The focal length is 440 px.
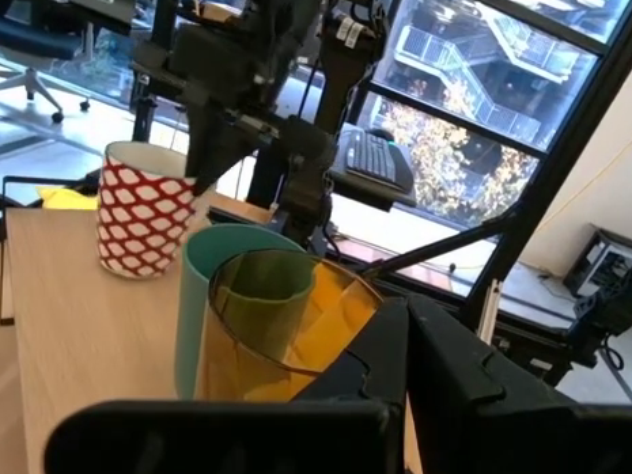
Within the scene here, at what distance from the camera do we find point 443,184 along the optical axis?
339.2 centimetres

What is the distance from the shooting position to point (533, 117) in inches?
122.61

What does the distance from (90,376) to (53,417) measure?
0.120ft

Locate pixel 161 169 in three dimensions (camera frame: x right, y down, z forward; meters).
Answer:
(-0.139, -0.062, 0.419)

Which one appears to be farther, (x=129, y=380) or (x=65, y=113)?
(x=65, y=113)

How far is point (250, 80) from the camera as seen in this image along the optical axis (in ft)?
1.104

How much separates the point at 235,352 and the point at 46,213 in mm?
390

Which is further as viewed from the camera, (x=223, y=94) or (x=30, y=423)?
(x=223, y=94)

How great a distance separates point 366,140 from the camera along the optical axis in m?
1.444

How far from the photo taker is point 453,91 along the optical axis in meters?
3.146

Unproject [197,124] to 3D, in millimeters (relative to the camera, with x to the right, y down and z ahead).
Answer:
(-96, -93, 375)

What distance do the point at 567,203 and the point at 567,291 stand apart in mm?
820

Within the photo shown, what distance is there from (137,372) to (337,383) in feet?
1.032

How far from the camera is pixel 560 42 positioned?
2.895 m

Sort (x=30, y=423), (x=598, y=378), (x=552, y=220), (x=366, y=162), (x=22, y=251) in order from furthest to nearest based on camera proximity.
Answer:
(x=552, y=220)
(x=598, y=378)
(x=366, y=162)
(x=22, y=251)
(x=30, y=423)

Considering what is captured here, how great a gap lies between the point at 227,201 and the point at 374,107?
2.591m

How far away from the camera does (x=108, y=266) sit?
42.5cm

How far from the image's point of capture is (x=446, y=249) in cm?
76.0

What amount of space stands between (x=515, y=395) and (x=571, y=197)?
3.386 m

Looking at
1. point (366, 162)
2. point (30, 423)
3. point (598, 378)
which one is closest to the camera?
point (30, 423)

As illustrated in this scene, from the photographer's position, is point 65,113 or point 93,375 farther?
point 65,113

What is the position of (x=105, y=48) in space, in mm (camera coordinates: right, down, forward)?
(-1477, -1339, 3297)

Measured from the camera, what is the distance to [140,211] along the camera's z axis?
390 mm
